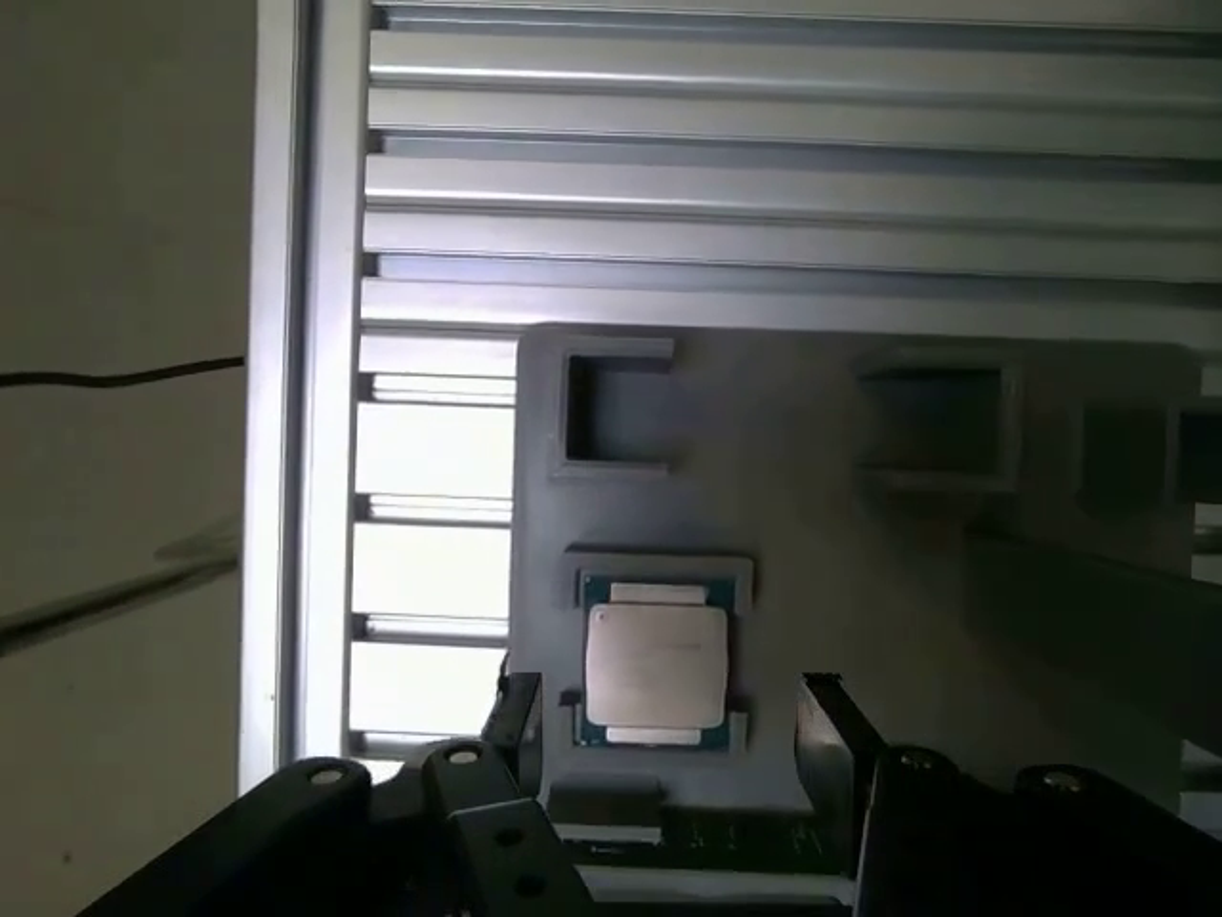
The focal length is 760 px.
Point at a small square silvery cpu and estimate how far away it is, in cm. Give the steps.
Location: (655, 658)
Endpoints: (585, 673), (728, 673)
Apparent size = 728 - 585 = 143 px
Physical size ≈ 4.3 cm
Depth = focal length * physical size / apparent size = 760 * 4.3 / 143 = 22.9 cm
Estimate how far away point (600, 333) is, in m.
0.242
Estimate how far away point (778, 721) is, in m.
0.242
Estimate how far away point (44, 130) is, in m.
1.058
